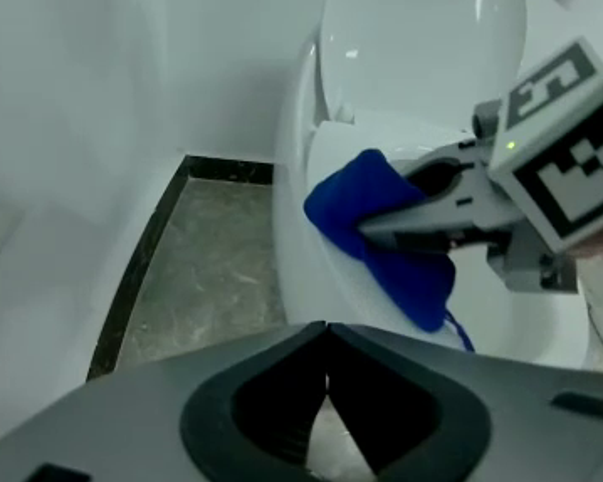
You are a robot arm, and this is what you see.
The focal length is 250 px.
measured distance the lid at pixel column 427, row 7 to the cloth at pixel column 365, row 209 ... 36.6 centimetres
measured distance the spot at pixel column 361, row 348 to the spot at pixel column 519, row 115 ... 12.7 centimetres
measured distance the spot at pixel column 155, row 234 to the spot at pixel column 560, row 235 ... 77.1 centimetres
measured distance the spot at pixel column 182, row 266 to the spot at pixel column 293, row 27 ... 67.5 centimetres
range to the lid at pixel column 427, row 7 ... 26.0 centimetres
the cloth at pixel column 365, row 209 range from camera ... 18.9 centimetres
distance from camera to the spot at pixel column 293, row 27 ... 49.5 centimetres
